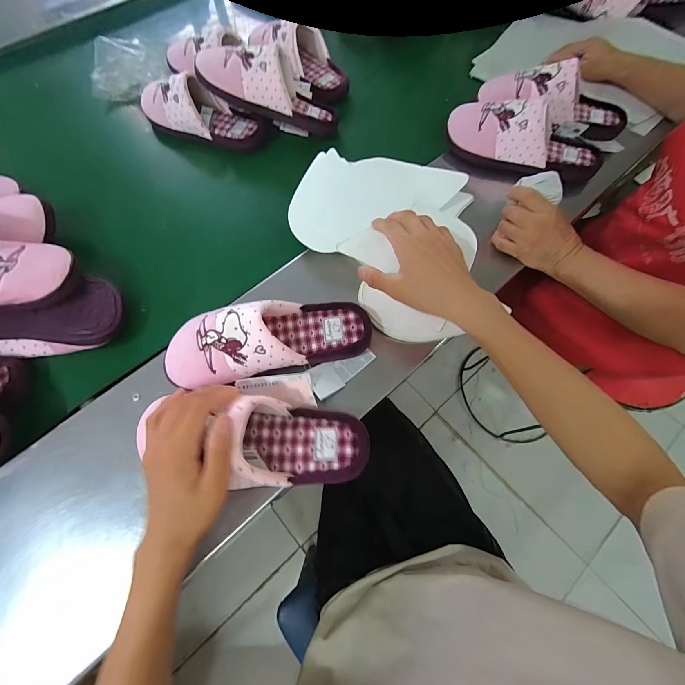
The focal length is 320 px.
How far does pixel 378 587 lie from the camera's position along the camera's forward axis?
41.1 centimetres

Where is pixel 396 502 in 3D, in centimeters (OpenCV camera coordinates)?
(8.2, 24.3, 47.7)

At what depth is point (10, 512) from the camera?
0.355 m

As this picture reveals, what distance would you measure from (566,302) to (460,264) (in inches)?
13.37

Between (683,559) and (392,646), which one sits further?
(392,646)

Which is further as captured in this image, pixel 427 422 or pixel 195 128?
pixel 427 422

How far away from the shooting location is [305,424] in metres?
0.361

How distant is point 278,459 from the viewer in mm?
346

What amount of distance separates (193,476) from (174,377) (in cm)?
15.3

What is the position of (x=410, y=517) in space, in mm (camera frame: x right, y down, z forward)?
(101, 257, 463)

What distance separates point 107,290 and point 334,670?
0.555 meters

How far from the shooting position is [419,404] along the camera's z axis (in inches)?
42.37

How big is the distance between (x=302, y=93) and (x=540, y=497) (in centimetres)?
123.8

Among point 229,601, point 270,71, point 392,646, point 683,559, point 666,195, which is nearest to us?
point 683,559

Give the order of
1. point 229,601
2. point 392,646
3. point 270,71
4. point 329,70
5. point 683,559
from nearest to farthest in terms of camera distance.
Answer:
1. point 683,559
2. point 392,646
3. point 270,71
4. point 329,70
5. point 229,601

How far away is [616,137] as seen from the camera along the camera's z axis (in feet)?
1.815

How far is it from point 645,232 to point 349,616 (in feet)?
2.111

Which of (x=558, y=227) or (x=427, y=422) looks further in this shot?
(x=427, y=422)

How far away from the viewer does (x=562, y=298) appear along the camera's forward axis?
0.564 m

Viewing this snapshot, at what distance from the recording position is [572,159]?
0.505 metres

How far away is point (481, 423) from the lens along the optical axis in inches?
41.96

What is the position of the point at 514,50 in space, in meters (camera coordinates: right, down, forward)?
(0.363, -0.615, 0.665)

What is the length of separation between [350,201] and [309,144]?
21.2 cm
